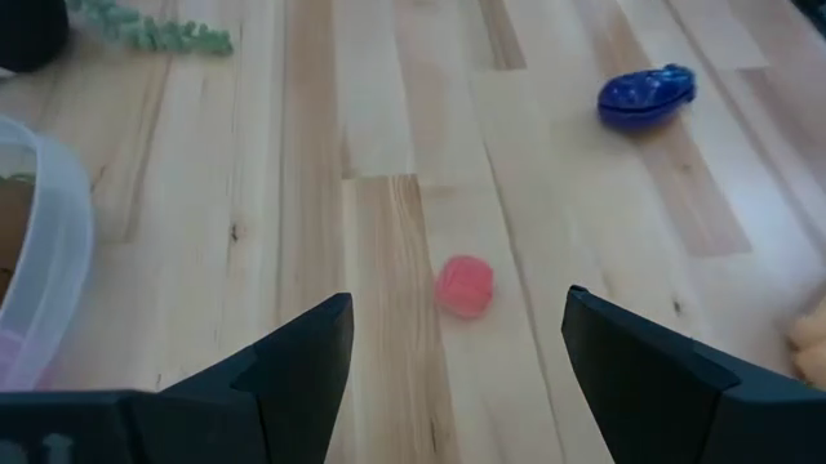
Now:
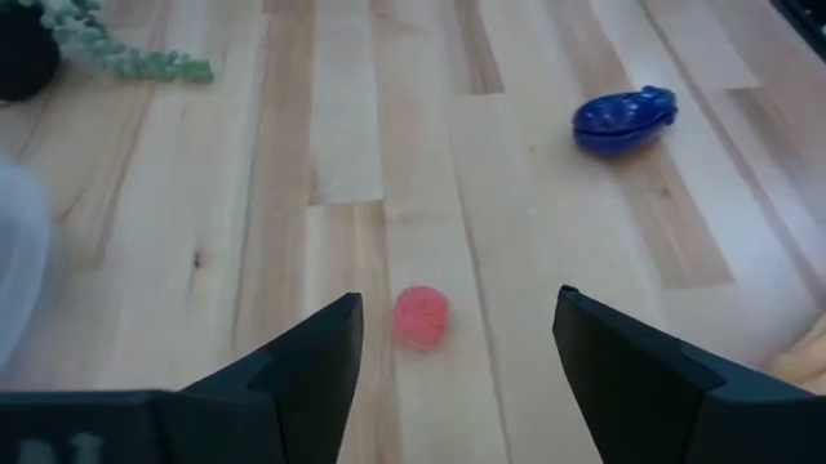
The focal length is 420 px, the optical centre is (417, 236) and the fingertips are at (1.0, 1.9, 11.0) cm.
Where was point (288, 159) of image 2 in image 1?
[317, 132]
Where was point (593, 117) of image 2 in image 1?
[618, 94]
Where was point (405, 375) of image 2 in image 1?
[451, 342]
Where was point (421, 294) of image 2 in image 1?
[465, 263]
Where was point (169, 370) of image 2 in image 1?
[214, 341]
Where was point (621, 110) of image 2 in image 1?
[645, 87]
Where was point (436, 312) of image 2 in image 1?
[482, 279]
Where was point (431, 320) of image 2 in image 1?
[478, 287]
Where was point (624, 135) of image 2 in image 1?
[646, 112]
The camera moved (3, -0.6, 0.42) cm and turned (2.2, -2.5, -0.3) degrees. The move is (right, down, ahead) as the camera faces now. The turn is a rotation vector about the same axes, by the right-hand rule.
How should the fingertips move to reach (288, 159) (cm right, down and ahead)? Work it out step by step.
Match in image 1: (317, 132)
Lens distortion: small
Corrected for the turn = (317, 132) rotated by (-2.2, 2.5, 0.3) degrees = (337, 149)
Parallax in x = 337 - 288 = 49 px
Pixels from centre = 337 - 417 = -80 px
Depth = (focal length × move right - pixels from centre × move ahead) / parallax = (420 × 3 - (-80) × 0.42) / 49 = (1260 - (-33.6)) / 49 = 1293.6 / 49 = 26.4 cm
Right of the camera = (x - centre x) × depth / focal length = (288 - 417) × 26.4 / 420 = -8.1 cm
Down from the camera = (y - centre y) × depth / focal length = (159 - 236) × 26.4 / 420 = -4.8 cm
From the fingertips = (right, down, depth) - fingertips = (-8.1, -4.8, 26.4) - (1.0, 1.9, 11.0) = (-9.1, -6.7, 15.4) cm
Would the fingertips close on that exact spot? no
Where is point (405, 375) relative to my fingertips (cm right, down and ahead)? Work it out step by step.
Match in image 1: (451, 342)
Lens distortion: small
Corrected for the turn = (451, 342) rotated by (-2.2, 2.5, 0.3) degrees = (469, 360)
Parallax in x = 469 - 405 = 64 px
Pixels from centre = 469 - 417 = 52 px
Depth = (focal length × move right - pixels from centre × move ahead) / parallax = (420 × 3 - 52 × 0.42) / 64 = (1260 - 21.84) / 64 = 1238.16 / 64 = 19.3 cm
Right of the camera = (x - centre x) × depth / focal length = (405 - 417) × 19.3 / 420 = -0.6 cm
Down from the camera = (y - centre y) × depth / focal length = (375 - 236) × 19.3 / 420 = 6.4 cm
From the fingertips = (right, down, depth) - fingertips = (-0.6, 6.4, 19.3) - (1.0, 1.9, 11.0) = (-1.6, 4.5, 8.3) cm
Would the fingertips close on that exact spot? no
